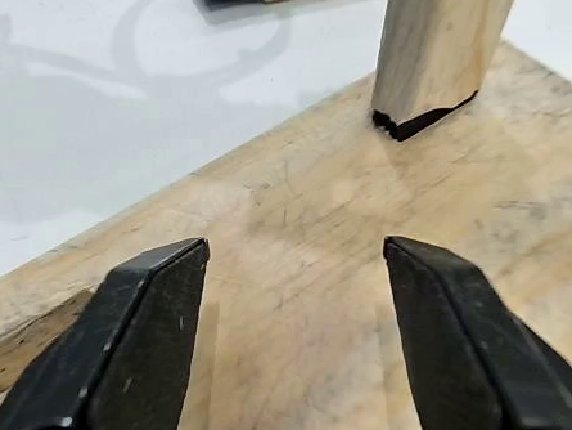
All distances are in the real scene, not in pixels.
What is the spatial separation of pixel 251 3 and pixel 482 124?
5.48 inches

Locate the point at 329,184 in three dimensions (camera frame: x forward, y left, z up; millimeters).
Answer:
(141, -16, 11)

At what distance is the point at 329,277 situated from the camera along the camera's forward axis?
121mm

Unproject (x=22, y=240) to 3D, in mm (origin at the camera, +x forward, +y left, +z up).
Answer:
(138, 91, -9)

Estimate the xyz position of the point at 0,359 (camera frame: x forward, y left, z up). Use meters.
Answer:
(0.109, 0.078, -0.040)

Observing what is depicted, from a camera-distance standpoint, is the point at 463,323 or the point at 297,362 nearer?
the point at 463,323

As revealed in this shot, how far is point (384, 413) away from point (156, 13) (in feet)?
0.71

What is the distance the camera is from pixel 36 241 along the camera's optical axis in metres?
0.14

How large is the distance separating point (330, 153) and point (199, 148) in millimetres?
54

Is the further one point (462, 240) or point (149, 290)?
point (462, 240)

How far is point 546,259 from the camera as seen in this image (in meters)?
0.12

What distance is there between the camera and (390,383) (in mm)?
104

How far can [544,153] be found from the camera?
0.14 m

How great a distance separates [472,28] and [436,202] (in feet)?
0.19

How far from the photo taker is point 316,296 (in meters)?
0.12

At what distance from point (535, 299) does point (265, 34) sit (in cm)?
16.9

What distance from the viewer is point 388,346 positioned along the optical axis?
10.9cm

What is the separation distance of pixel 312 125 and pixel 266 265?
6.4 centimetres

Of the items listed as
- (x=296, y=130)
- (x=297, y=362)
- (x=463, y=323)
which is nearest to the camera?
(x=463, y=323)

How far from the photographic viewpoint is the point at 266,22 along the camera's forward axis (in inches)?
8.10

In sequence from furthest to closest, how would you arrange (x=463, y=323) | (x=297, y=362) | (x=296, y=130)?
(x=296, y=130) → (x=297, y=362) → (x=463, y=323)

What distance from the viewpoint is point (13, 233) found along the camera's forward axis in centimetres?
14.1

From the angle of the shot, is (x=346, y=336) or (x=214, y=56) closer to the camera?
(x=346, y=336)
